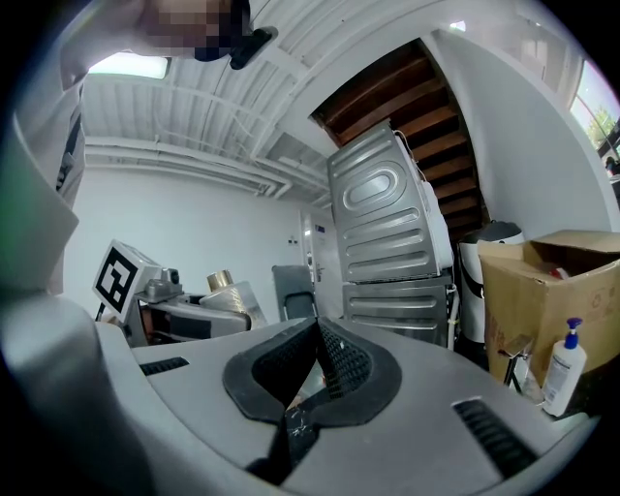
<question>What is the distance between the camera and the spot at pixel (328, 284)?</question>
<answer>2.54 m</answer>
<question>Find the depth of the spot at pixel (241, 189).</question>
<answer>1.94 m</answer>
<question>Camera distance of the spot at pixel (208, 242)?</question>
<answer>1.51 m</answer>
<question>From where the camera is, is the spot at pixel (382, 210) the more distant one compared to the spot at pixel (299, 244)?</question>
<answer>no</answer>
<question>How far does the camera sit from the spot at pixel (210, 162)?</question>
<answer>1.36 m</answer>
